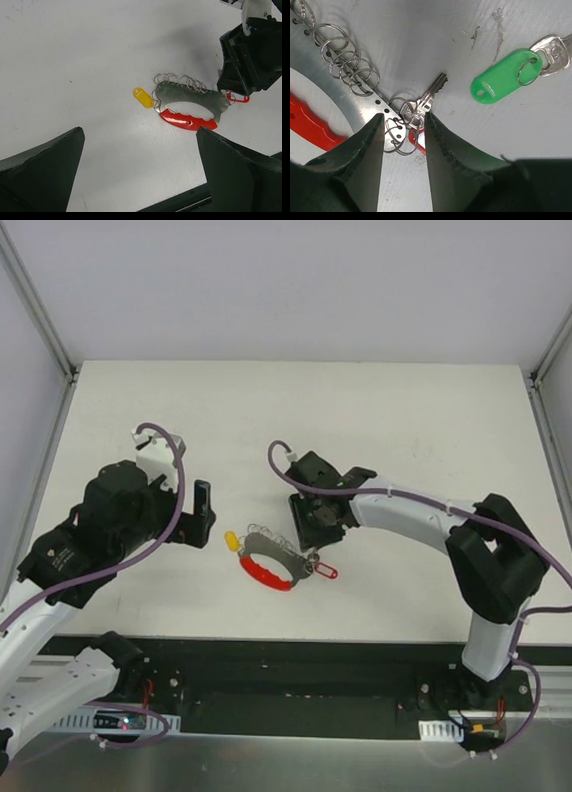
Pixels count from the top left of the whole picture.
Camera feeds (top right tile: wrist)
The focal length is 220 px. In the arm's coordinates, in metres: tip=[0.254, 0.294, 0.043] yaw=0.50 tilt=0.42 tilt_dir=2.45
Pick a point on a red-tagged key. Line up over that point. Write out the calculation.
Red-tagged key: pixel (428, 96)
Where the gripper would land: (410, 96)
Gap right in the image: about 0.014 m
Gap up in the image: about 0.001 m
Image right, in the arm's axes = (cos(yaw), sin(yaw)) = (cos(0.50), sin(0.50)) = (0.878, 0.479)
Image up, in the arm's axes = (-sin(yaw), cos(yaw)) = (-0.479, 0.878)
Move = gap right * image right + gap up * image up = 0.014 * (0.878, 0.479) + 0.001 * (-0.479, 0.878) = (0.012, 0.008) m
Target = tip + move = (0.254, 0.294) + (0.012, 0.008) = (0.266, 0.302) m
Distance to move = sqrt(0.012^2 + 0.008^2) = 0.014 m
Lined up to begin with (within 0.02 m)? 0.014 < 0.02, so yes
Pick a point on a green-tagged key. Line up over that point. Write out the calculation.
Green-tagged key: pixel (505, 77)
Where the gripper would land: (410, 96)
Gap right in the image: about 0.066 m
Gap up in the image: about 0.022 m
Image right, in the arm's axes = (cos(yaw), sin(yaw)) = (cos(0.50), sin(0.50)) = (0.878, 0.479)
Image up, in the arm's axes = (-sin(yaw), cos(yaw)) = (-0.479, 0.878)
Move = gap right * image right + gap up * image up = 0.066 * (0.878, 0.479) + 0.022 * (-0.479, 0.878) = (0.047, 0.051) m
Target = tip + move = (0.254, 0.294) + (0.047, 0.051) = (0.301, 0.345) m
Distance to move = sqrt(0.047^2 + 0.051^2) = 0.069 m
Lined up to begin with (within 0.02 m)? 0.069 >= 0.02, so no
